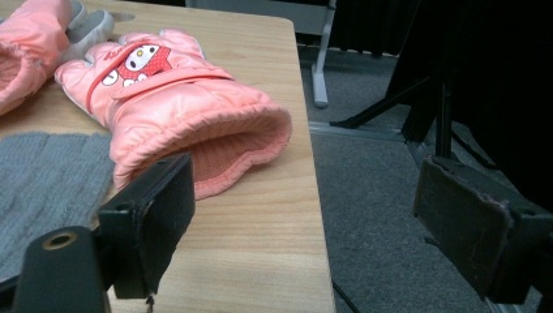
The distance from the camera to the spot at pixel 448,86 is 1073 millimeters.
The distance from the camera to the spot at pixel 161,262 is 71 millimeters.
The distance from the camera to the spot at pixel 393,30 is 1959 millimeters.
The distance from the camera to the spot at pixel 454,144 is 1153 millimeters.
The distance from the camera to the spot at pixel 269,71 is 301 millimeters.
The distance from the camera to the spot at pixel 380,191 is 1020 millimeters.
